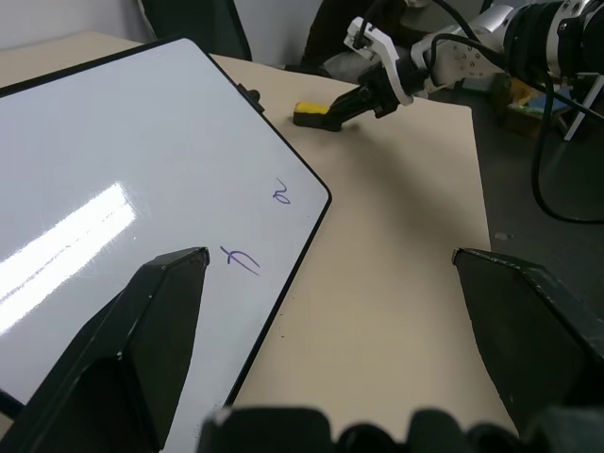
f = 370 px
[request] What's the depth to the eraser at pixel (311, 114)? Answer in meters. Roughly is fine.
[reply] Roughly 0.52 m.
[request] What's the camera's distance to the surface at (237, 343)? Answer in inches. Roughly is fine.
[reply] Roughly 9 in.
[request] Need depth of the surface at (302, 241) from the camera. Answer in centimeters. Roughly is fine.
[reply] Roughly 33 cm.
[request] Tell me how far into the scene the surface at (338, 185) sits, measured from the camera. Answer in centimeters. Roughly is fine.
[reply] Roughly 43 cm.
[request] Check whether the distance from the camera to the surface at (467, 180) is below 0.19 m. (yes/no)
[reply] No.
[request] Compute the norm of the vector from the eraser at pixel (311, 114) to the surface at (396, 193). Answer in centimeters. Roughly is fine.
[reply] Roughly 18 cm.
